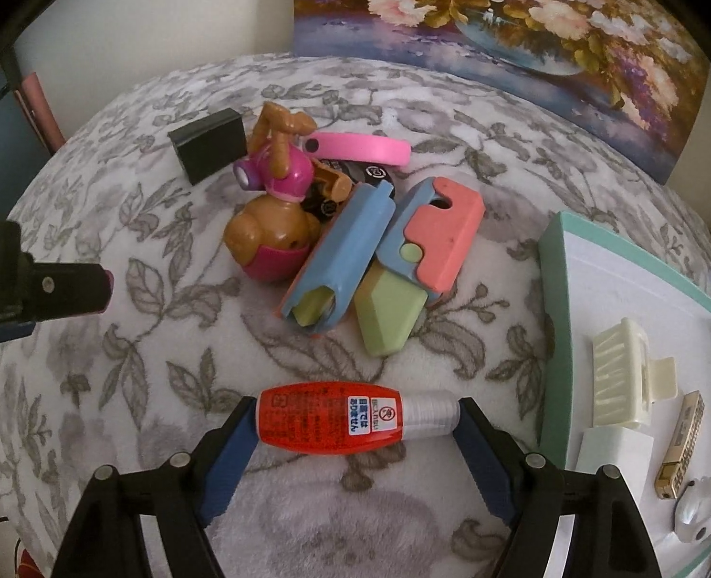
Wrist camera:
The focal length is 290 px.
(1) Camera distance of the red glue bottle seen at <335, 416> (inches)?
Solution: ~3.6 in.
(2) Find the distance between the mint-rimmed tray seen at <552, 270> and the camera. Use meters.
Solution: ~0.126 m.
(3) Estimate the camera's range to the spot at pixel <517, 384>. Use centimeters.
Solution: ~11.5 cm.
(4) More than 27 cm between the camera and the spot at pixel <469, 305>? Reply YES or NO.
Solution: NO.
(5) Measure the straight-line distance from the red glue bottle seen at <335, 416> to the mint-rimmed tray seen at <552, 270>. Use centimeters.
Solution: ~12.6 cm.
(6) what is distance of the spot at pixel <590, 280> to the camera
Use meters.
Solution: ~0.139 m.
